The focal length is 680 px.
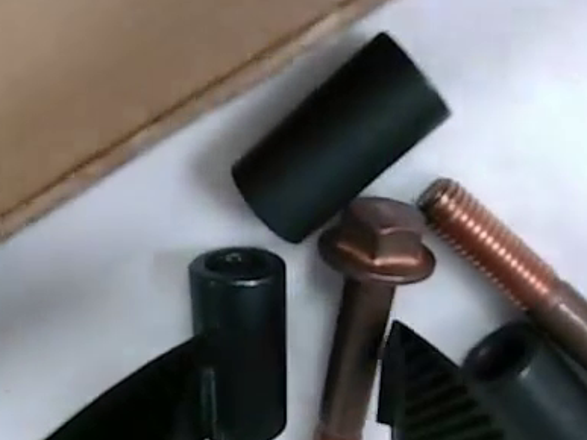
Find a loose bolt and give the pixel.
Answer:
(352, 343)

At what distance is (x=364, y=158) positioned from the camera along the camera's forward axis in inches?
4.43

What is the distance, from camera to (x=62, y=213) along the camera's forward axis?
0.135 metres

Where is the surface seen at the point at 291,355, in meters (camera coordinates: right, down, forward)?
(0.000, 0.028, 0.142)

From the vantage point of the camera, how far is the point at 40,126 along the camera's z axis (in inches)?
4.97

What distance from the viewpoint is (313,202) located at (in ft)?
0.377

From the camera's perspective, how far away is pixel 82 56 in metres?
0.123

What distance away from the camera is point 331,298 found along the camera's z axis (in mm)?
138

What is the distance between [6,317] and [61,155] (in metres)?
0.039

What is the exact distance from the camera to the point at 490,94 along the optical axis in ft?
0.419

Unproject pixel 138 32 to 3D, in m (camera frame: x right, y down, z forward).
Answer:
(-0.027, -0.033, 0.122)

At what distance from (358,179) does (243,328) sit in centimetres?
3.3

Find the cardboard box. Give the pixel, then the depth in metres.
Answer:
(12, 38), 0.122 metres

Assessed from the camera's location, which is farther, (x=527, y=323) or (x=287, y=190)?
(x=527, y=323)

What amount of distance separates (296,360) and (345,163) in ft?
0.162

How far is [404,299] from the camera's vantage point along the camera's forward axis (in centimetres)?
13.9

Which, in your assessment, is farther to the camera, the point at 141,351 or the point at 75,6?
the point at 141,351

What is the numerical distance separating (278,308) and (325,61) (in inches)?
1.82

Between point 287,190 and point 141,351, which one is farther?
point 141,351
